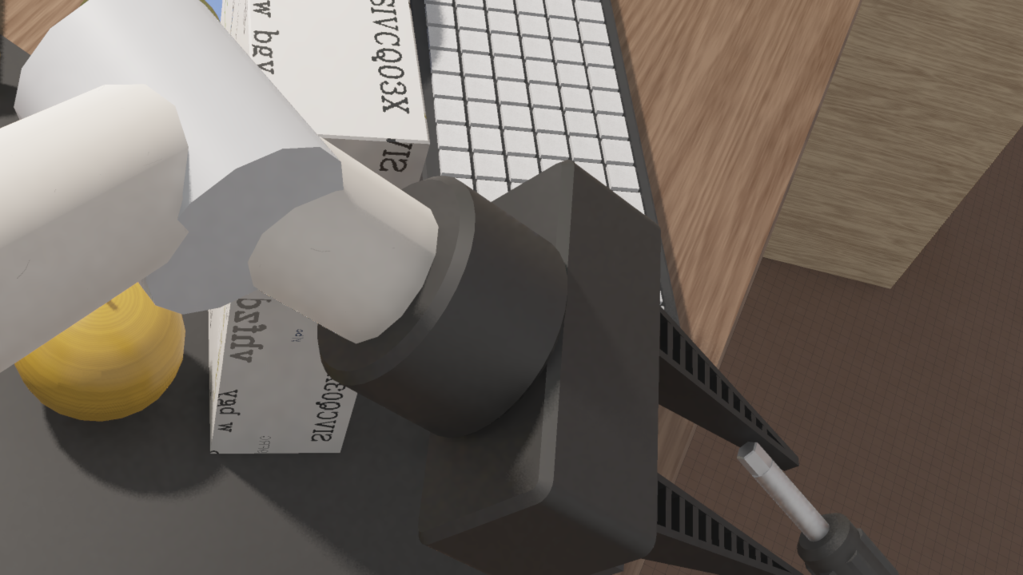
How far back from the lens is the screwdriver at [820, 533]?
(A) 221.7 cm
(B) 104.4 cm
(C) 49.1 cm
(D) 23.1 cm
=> (C) 49.1 cm
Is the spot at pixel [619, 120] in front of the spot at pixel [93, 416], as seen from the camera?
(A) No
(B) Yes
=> (A) No
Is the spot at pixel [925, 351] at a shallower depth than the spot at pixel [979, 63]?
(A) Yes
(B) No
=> (B) No
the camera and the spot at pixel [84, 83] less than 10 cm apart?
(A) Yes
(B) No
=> (B) No
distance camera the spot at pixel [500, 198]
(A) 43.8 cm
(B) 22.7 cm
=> (A) 43.8 cm
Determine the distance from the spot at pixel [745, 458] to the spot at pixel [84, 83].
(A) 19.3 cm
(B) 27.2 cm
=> (B) 27.2 cm
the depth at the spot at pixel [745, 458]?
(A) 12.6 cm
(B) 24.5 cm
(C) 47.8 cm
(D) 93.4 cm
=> (C) 47.8 cm
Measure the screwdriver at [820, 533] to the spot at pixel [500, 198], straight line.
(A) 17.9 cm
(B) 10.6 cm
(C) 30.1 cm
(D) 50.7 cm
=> (A) 17.9 cm
